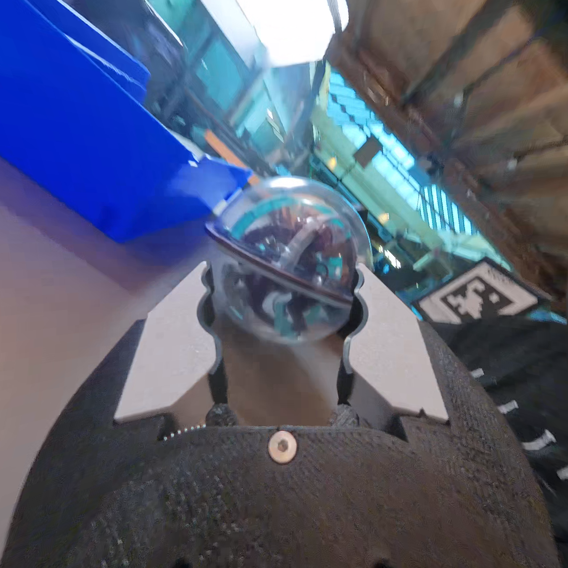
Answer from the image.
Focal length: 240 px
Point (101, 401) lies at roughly 6 cm from the camera.
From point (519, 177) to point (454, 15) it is 259 cm.
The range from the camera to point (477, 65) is 303 cm.
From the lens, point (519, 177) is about 391 cm away.
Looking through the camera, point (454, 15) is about 279 cm away.
